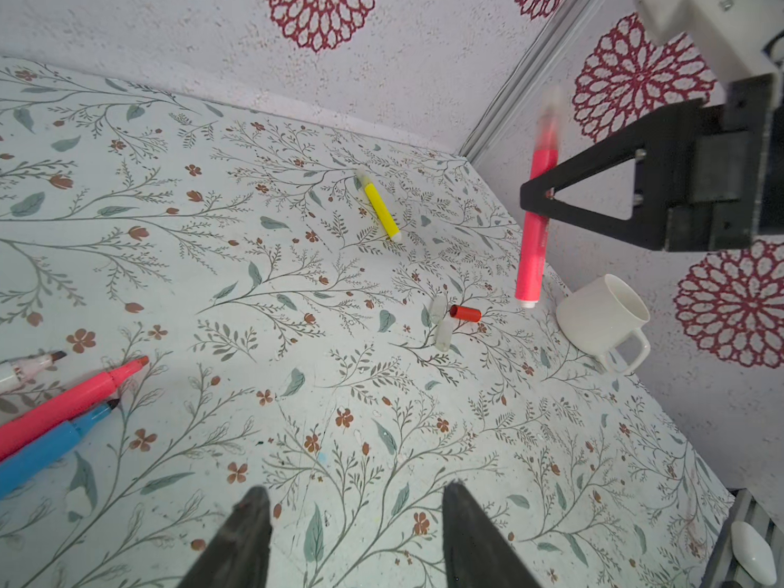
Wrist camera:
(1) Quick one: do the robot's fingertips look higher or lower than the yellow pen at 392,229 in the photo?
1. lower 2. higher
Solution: 1.
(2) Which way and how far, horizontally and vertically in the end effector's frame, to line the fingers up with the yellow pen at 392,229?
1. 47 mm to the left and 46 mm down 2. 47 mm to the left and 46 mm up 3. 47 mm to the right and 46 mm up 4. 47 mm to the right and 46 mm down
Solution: 4.
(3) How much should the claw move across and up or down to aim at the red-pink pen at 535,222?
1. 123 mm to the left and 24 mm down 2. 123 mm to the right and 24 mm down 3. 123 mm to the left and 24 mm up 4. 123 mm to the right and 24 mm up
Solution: 4.
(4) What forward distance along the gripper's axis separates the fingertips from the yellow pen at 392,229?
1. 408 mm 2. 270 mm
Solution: 1.
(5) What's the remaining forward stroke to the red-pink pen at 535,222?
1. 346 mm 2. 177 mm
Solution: 2.
